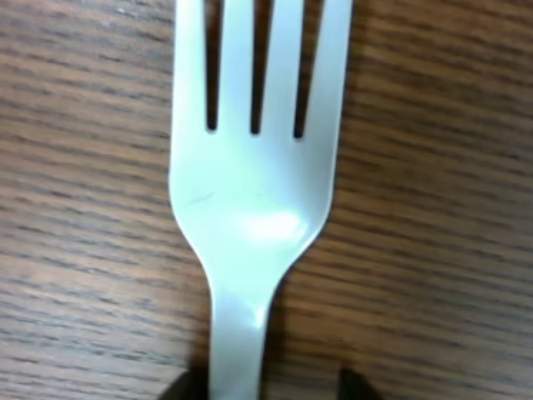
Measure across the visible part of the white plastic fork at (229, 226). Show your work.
Physical size ≈ 2.5 cm
Edge pixels: (178, 224), (318, 230)
Size in pixels = √((318 - 178)² + (230 - 224)²) = 140 px
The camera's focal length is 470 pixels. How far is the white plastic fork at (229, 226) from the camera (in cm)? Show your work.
Distance from the camera = focal length × physical size / size in pixels = 470 × 2.5 / 140 = 8.4 cm
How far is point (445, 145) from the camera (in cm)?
7.9
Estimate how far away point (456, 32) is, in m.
0.073
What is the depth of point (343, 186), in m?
0.082
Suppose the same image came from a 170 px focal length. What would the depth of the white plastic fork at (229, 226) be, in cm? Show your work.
Distance from the camera = focal length × physical size / size in pixels = 170 × 2.5 / 140 = 3.0 cm
